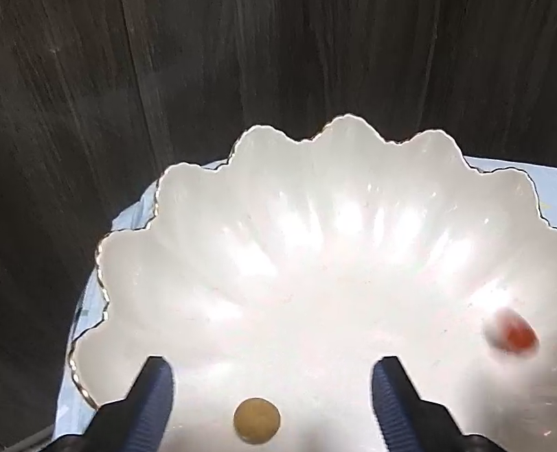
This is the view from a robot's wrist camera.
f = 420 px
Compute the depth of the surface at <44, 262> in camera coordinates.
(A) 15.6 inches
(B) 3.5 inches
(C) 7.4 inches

A

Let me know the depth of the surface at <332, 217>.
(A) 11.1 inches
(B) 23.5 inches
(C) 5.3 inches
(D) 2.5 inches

A

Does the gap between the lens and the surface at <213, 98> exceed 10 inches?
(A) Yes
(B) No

A

